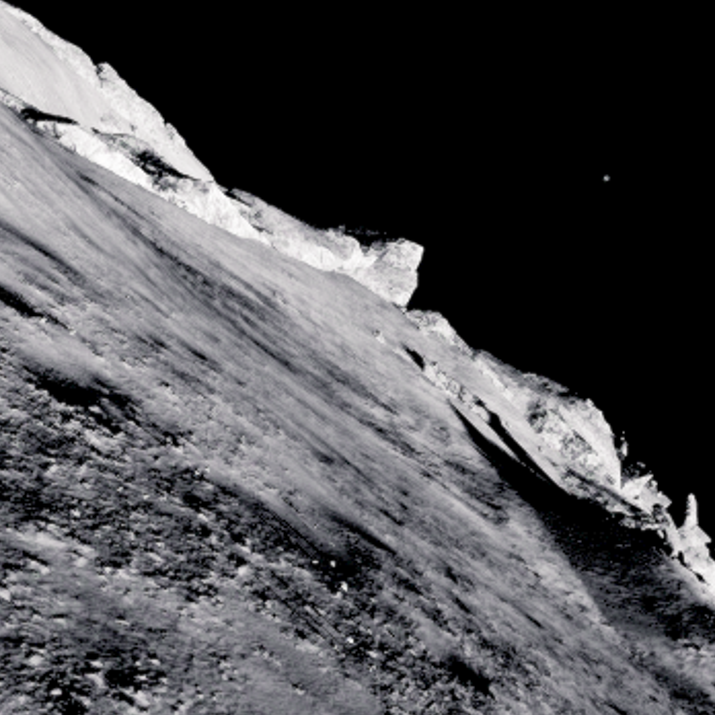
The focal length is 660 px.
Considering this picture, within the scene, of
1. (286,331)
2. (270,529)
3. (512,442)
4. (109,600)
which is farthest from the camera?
(512,442)

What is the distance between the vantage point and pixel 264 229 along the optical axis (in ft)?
132

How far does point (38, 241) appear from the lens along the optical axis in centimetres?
610

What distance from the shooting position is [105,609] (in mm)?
2034

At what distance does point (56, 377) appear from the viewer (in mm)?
3701

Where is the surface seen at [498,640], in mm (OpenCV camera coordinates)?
(1413, 2878, 6614)

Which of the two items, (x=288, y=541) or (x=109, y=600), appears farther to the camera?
(x=288, y=541)

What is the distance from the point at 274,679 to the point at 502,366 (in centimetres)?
5840

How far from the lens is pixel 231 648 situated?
2.40 m

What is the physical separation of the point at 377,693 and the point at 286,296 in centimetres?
2794

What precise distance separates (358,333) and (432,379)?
6.38 m

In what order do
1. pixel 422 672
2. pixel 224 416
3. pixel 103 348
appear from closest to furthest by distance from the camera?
1. pixel 422 672
2. pixel 103 348
3. pixel 224 416

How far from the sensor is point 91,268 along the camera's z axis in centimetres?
703

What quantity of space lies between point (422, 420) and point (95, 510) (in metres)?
27.9

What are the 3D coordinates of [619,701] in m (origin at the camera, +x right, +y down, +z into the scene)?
(3.85, 5.12, 9.79)

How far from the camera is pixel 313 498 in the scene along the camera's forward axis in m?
5.94

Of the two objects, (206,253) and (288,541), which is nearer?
(288,541)

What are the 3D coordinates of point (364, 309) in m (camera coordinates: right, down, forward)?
(0.21, -2.76, 42.05)

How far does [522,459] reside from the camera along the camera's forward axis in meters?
39.9

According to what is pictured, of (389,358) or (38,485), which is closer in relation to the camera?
(38,485)

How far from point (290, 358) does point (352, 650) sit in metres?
16.8

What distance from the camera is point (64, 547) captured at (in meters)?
2.20

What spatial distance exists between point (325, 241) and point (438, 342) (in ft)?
38.1
